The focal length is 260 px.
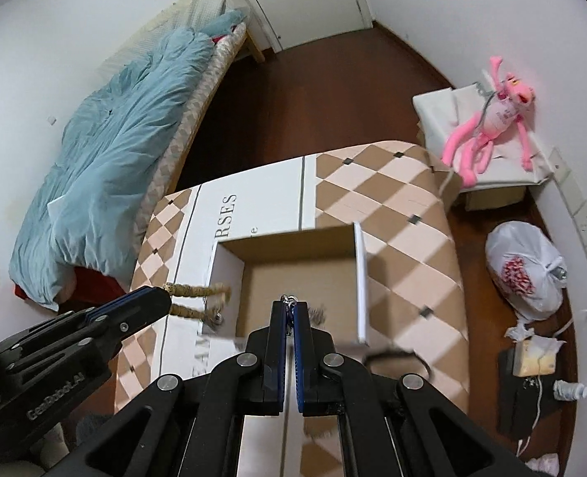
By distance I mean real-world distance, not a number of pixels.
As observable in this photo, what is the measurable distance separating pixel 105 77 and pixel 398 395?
2.901m

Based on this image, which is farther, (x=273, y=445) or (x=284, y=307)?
(x=273, y=445)

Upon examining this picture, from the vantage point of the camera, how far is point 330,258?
12.85 inches

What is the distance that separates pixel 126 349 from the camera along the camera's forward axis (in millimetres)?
383

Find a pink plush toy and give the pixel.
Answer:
(494,123)

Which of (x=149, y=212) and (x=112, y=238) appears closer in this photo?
(x=112, y=238)

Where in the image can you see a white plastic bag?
(525, 270)

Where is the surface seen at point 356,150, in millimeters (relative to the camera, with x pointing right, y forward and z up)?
(105, 397, 145)

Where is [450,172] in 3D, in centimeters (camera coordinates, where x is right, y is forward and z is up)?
(28.7, 39.2, 12.1)

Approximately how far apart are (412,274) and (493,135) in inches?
25.17

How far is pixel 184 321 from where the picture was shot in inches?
14.40

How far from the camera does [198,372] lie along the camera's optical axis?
12.47 inches

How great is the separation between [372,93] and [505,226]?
0.968m

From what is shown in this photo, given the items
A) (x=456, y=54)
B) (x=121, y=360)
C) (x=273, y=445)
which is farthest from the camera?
(x=456, y=54)

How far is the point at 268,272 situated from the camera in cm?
34.9

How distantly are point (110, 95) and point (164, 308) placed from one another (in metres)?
2.191

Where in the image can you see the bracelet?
(191, 291)

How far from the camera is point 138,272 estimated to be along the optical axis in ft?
1.518

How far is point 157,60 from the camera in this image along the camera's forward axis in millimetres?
1248

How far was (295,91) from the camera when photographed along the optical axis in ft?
4.611
